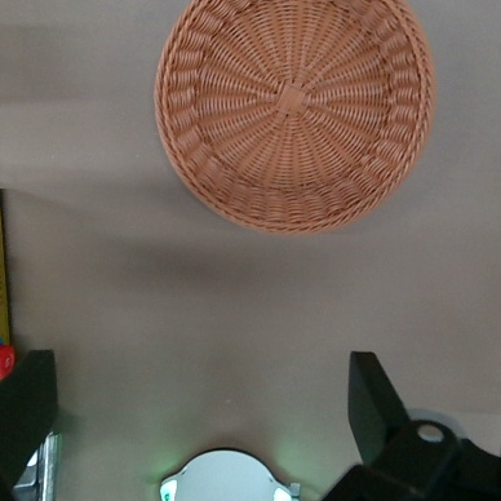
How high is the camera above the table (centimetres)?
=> 59.1
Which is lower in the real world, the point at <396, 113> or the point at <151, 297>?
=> point at <151, 297>
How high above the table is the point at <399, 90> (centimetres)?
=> 3.1
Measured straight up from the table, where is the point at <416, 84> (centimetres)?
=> 5.1
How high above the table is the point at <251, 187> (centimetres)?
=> 1.8
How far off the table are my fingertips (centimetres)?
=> 44.7
